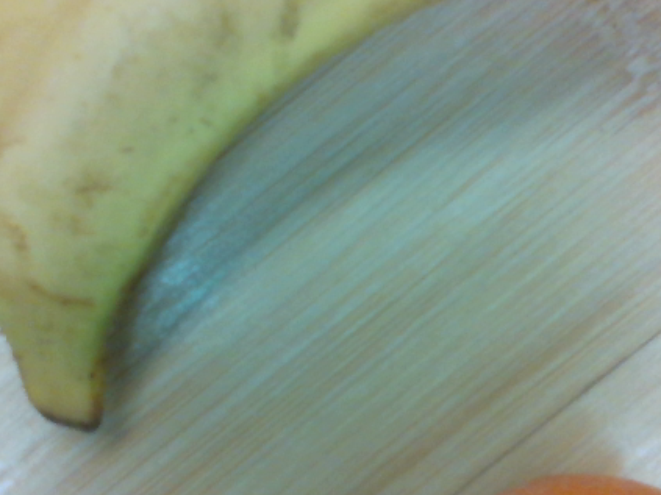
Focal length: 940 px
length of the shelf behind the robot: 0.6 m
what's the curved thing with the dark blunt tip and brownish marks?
it looks like a banana or a plantain.
What distance is the spot at pixel (597, 219) from the camera at? No need to be exact.
Somewhere near 19 cm.
Please tell me the depth of the spot at pixel (394, 456) as seen from the camera. No need to be exact.
19 cm from the camera.
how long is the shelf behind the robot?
the shelf behind the robot is 0.6 m long.
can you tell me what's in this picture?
a close, slightly blurry view of a yellow-green banana or plantain on a light wood-grain surface, with a bit of something round and orange at the bottom edge.
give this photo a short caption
fruit on a wood-grain surface
Find the distance between the spot at (449, 284) and the camera. No need to be exact.
Around 19 cm.
